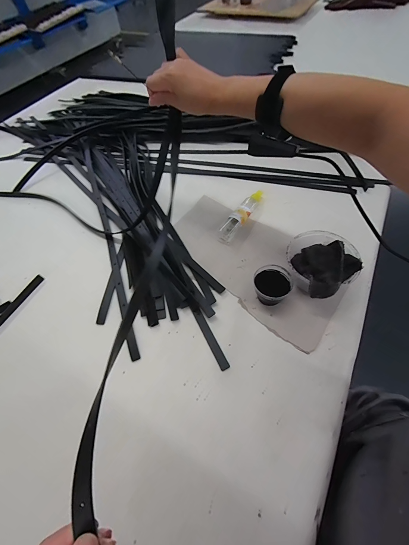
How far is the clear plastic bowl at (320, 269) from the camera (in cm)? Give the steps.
Edges: (288, 262), (362, 262)
Real span ≈ 12.9 cm
Span in pixels = 362 − 288 = 74 px
Focal length ≈ 250 px
Depth = focal length × real span / span in pixels = 250 × 12.9 / 74 = 43.6 cm
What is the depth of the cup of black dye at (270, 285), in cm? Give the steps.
Edges: (272, 264), (272, 305)
Real span ≈ 7.0 cm
Span in pixels = 305 − 264 = 41 px
Depth = focal length × real span / span in pixels = 250 × 7.0 / 41 = 42.7 cm
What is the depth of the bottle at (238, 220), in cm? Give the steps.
Edges: (260, 190), (220, 240)
Real span ≈ 14.0 cm
Span in pixels = √((260 − 220)² + (240 − 190)²) = 64 px
Depth = focal length × real span / span in pixels = 250 × 14.0 / 64 = 54.7 cm
